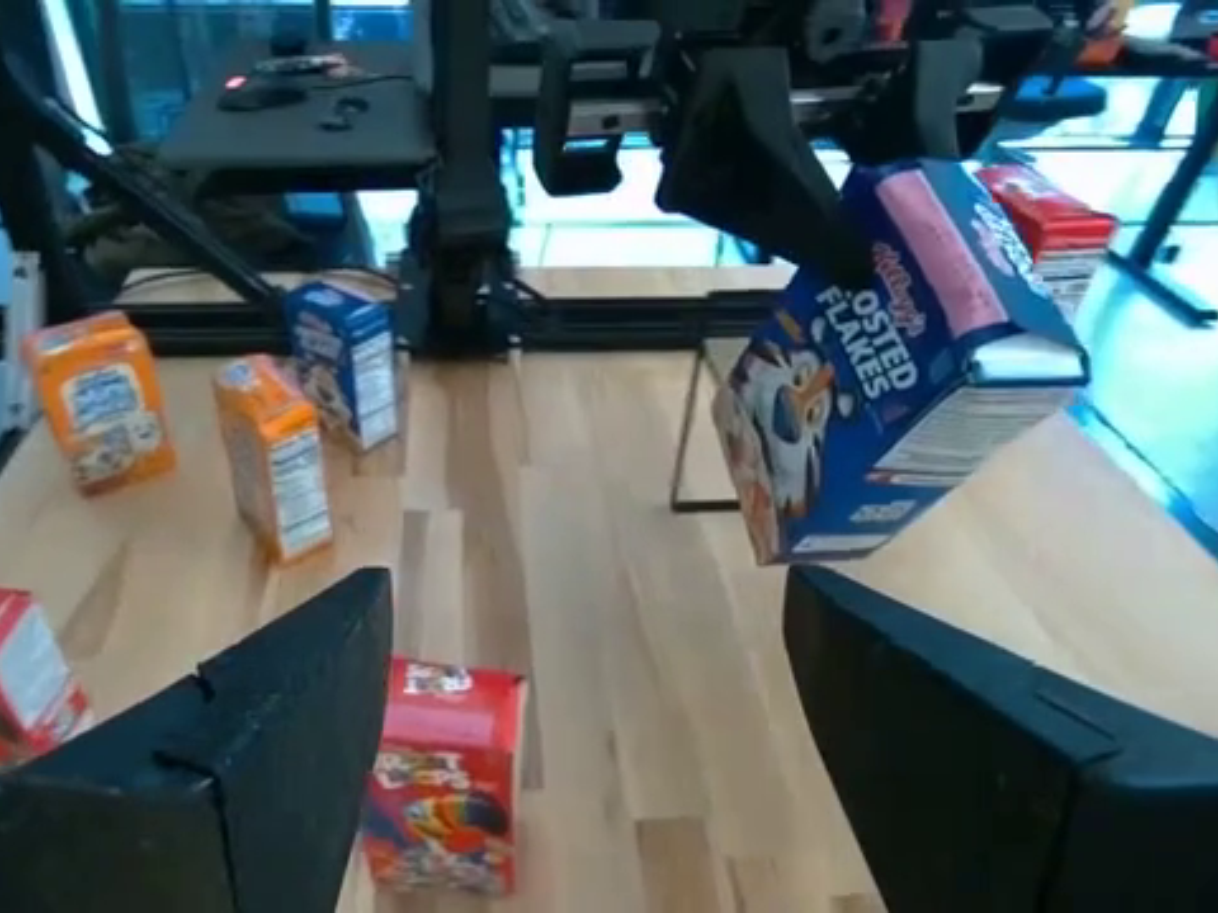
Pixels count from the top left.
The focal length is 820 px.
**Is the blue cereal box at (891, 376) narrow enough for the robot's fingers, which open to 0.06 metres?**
no

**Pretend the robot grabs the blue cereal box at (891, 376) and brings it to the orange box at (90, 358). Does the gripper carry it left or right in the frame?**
left

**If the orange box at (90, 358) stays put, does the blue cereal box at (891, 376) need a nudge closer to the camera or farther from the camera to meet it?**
farther

